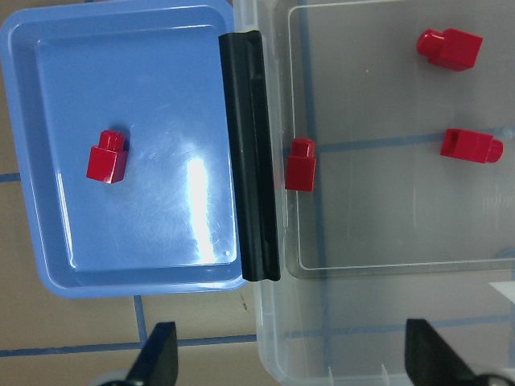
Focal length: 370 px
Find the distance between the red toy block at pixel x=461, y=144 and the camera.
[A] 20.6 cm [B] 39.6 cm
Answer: [B]
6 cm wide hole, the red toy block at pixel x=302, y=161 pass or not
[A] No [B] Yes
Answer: [B]
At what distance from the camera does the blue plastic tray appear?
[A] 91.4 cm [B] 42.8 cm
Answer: [B]
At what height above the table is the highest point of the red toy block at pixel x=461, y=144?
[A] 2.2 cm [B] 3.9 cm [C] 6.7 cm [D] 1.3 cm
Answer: [B]
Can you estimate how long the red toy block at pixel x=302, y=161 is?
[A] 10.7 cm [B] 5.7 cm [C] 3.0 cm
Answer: [B]
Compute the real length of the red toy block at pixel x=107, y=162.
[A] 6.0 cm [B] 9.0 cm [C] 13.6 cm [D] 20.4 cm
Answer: [A]
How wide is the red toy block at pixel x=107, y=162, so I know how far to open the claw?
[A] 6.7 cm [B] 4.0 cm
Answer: [B]
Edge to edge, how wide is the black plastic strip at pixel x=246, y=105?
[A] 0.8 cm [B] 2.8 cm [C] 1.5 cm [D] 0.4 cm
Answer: [B]
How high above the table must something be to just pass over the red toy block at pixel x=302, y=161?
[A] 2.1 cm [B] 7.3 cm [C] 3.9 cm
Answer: [C]
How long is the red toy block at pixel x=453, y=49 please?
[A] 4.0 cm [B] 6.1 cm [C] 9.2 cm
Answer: [B]
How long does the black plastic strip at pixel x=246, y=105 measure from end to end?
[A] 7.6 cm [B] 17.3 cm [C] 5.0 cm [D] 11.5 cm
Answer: [B]
